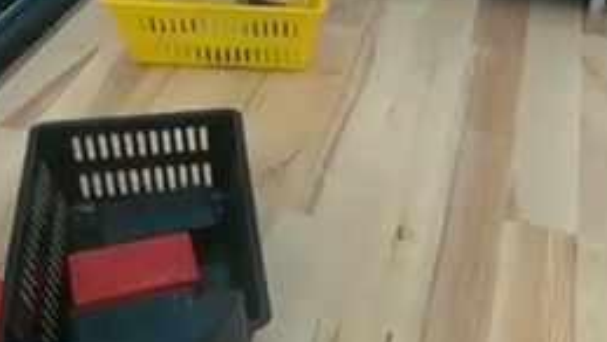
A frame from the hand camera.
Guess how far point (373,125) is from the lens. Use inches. 20
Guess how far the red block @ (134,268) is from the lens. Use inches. 16
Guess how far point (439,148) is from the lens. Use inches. 20
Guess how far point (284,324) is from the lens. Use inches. 15
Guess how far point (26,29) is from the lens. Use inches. 23
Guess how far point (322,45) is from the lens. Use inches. 23
